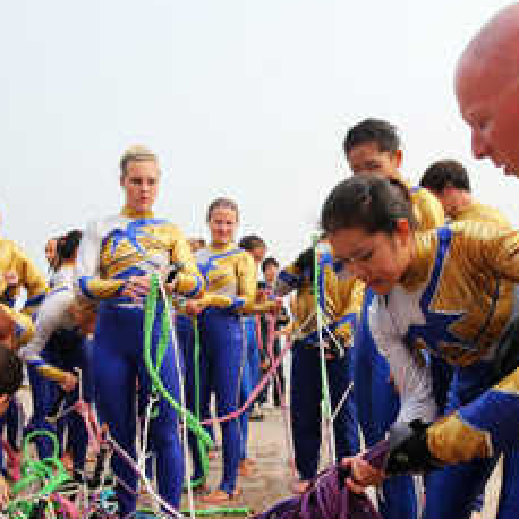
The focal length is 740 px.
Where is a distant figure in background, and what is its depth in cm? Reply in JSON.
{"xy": [121, 322], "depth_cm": 326.9}
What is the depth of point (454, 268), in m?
1.976
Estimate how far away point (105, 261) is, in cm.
335.3
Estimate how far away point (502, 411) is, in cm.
137.4
